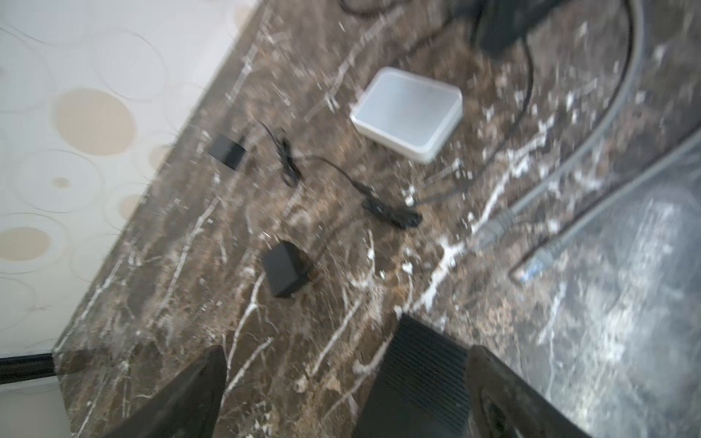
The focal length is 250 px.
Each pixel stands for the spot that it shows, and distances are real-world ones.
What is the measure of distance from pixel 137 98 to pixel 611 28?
675 millimetres

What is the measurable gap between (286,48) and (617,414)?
0.547 meters

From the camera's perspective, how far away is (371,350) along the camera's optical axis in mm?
225

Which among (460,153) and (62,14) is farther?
(62,14)

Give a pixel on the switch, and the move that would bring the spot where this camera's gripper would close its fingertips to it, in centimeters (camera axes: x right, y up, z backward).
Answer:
[417,379], offset (5.3, -6.0, -8.8)

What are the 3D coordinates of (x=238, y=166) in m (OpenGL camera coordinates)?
(-0.170, 0.076, -0.383)

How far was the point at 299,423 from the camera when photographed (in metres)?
0.233

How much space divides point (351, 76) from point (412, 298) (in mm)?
281

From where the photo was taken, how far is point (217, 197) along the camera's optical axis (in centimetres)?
38.3

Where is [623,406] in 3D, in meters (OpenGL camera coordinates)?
(0.175, -0.111, -0.155)

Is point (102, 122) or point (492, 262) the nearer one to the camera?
point (492, 262)

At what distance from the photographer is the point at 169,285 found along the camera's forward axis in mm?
369

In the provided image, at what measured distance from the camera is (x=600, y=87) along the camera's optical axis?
210 mm

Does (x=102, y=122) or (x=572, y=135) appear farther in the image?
(x=102, y=122)

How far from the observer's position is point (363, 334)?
0.763ft

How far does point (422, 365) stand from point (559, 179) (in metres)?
0.180

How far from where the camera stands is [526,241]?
20.0 cm

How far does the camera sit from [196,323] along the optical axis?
12.78 inches
